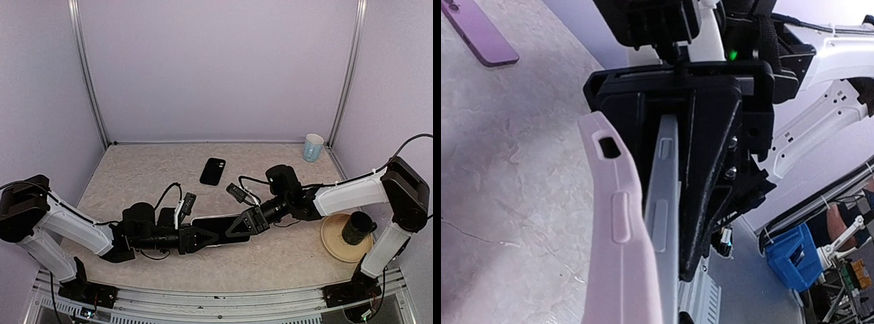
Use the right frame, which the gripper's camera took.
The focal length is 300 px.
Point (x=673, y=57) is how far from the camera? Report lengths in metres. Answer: Close to 0.137 metres.
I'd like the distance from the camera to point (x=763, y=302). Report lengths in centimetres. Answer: Point (x=763, y=302) sits about 54.1 centimetres away.
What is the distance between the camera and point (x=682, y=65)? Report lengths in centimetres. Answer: Approximately 14.3 centimetres.
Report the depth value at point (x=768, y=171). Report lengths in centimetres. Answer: The camera is 48.4 centimetres from point (x=768, y=171).
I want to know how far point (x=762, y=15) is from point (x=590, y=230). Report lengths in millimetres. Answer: Just about 255 millimetres.
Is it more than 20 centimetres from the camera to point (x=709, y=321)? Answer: Yes
